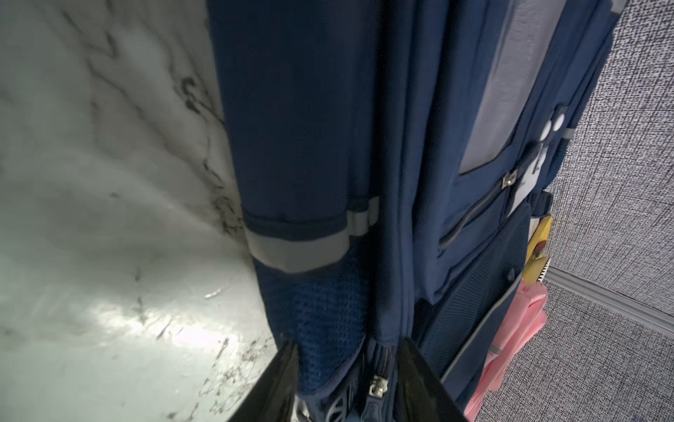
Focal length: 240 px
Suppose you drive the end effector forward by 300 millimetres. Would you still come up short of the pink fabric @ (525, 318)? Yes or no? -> no
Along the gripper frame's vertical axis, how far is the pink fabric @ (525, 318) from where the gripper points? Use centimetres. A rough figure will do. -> down 21
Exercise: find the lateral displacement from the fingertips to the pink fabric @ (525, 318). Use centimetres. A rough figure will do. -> right 28
